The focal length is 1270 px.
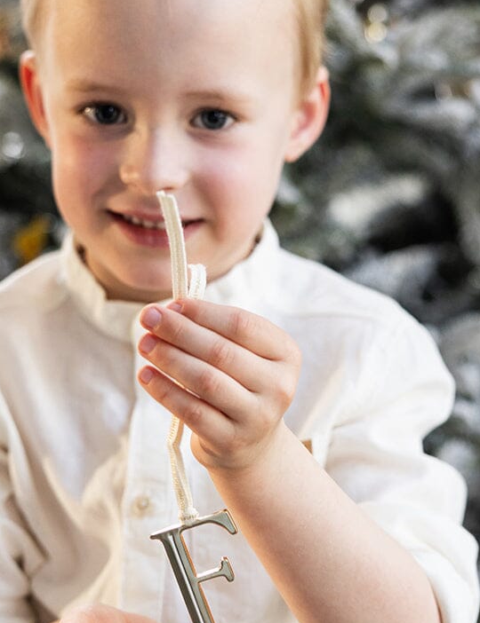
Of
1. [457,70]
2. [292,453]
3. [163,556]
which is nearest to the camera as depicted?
[292,453]

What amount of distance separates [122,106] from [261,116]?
0.30ft

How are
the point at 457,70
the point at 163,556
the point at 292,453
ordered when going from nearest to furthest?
the point at 292,453 < the point at 163,556 < the point at 457,70

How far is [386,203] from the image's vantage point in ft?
4.44

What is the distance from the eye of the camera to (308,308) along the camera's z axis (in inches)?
36.2

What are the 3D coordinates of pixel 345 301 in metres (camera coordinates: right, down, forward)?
(0.08, -0.01, 0.93)

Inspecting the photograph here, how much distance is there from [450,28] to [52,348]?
647 millimetres

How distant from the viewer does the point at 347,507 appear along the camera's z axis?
2.39ft

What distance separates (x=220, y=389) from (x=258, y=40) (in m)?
0.27

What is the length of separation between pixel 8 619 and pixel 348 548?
0.30 meters

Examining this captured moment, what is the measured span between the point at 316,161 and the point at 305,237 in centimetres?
11

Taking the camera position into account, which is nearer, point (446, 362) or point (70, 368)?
point (70, 368)

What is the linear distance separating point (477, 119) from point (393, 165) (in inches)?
5.0

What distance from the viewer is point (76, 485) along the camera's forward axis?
89 centimetres

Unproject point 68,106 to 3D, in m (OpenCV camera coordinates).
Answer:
(-0.11, -0.13, 0.81)

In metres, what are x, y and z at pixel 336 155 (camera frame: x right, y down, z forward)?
(0.10, -0.17, 1.37)

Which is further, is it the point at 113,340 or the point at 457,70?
the point at 457,70

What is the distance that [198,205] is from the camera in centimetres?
82

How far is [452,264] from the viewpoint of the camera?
1580 millimetres

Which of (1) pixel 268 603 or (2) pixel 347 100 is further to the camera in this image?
(2) pixel 347 100

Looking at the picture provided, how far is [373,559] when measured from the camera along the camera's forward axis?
0.74m

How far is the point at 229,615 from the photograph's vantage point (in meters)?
0.86

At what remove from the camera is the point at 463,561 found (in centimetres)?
83
